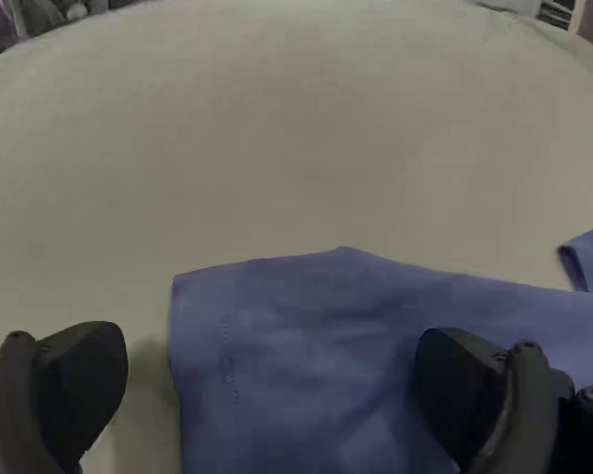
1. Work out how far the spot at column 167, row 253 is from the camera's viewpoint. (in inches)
4.8
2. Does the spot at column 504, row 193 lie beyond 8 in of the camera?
Nope
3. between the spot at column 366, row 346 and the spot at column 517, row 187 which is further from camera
spot at column 517, row 187
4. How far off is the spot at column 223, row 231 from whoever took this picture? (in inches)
5.0
